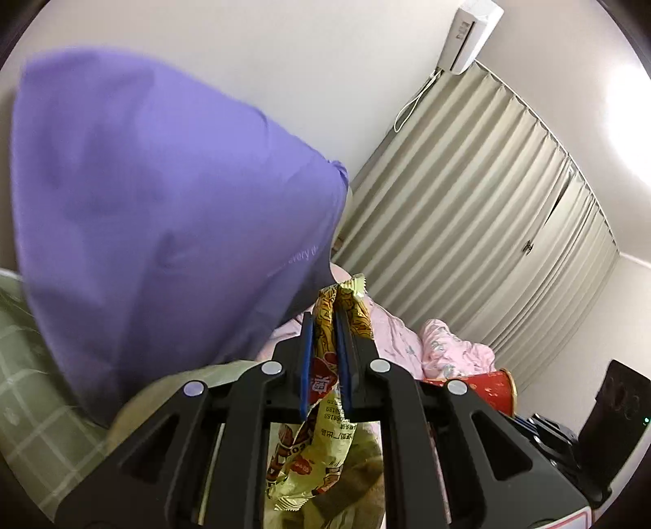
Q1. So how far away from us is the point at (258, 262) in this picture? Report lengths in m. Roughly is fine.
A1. 0.4

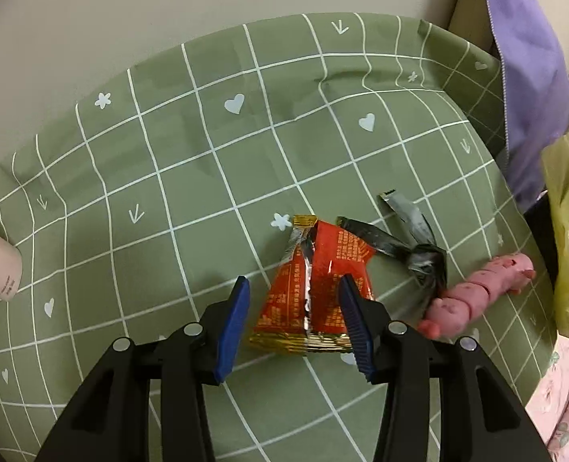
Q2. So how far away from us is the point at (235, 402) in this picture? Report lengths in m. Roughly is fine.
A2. 0.1

